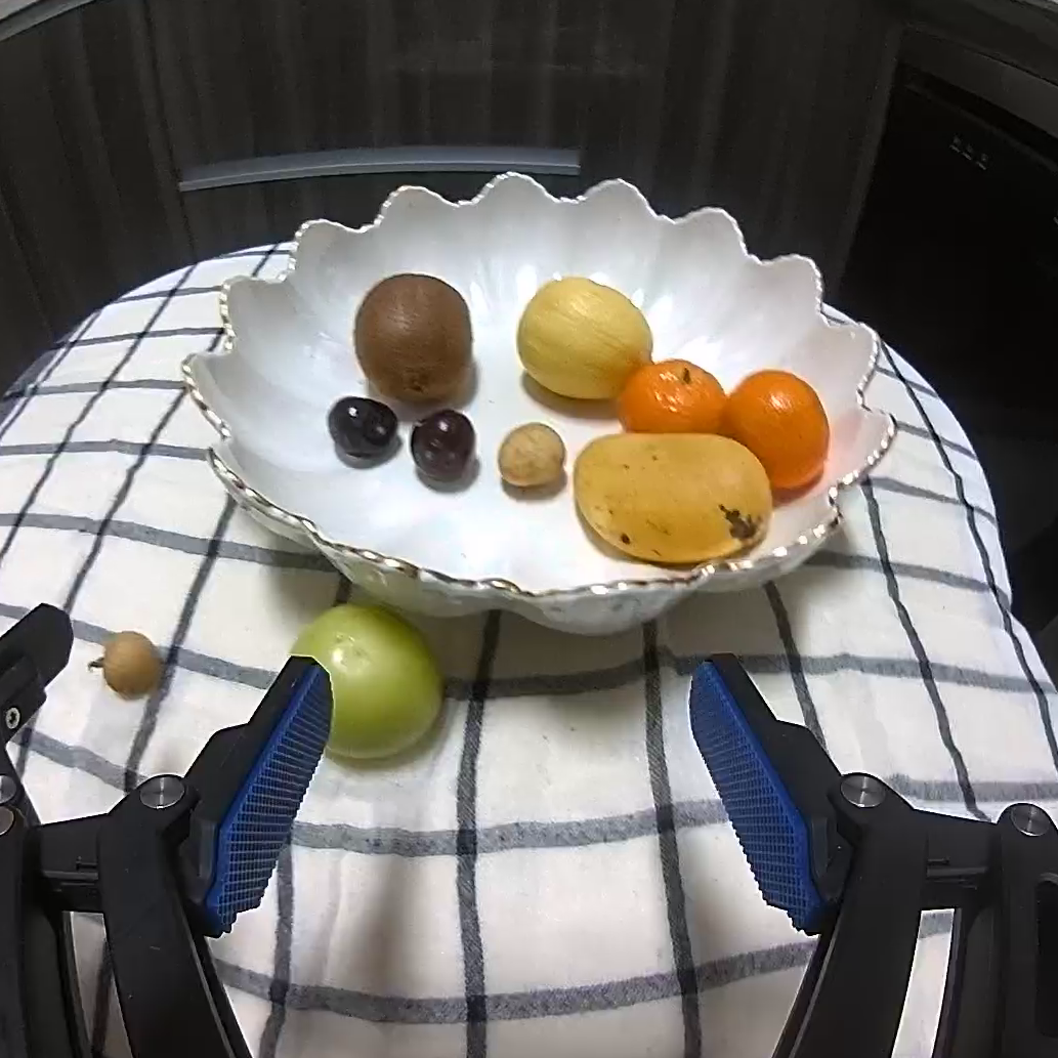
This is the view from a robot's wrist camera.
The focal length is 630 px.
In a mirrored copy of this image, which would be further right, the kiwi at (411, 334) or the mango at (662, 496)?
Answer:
the kiwi
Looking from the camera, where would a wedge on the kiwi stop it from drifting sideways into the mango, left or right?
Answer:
right
